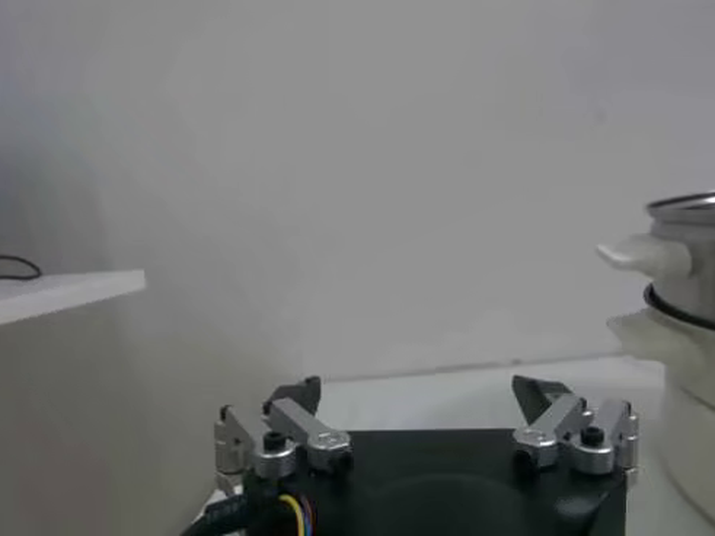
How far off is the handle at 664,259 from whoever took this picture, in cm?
It's roughly 30 cm from the lens.
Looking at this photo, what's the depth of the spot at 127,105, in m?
0.68 m.
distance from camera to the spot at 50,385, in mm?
The camera is 770 mm from the spot at 50,385.
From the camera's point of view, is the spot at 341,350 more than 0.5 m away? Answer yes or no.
yes
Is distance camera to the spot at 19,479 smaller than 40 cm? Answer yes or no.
no
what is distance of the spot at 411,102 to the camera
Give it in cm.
Roughly 63 cm from the viewpoint.
